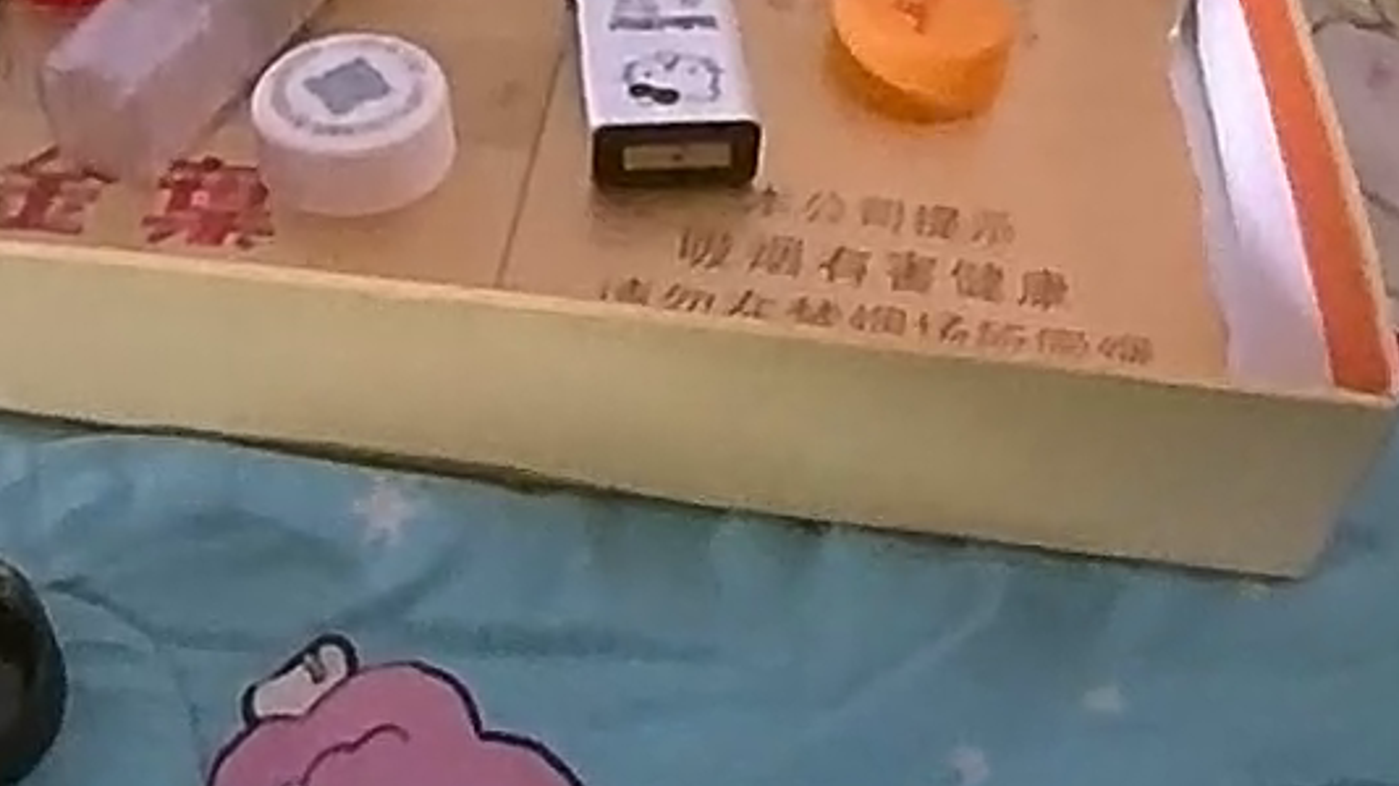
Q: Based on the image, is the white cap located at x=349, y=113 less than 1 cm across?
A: no
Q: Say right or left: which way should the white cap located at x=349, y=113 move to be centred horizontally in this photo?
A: right
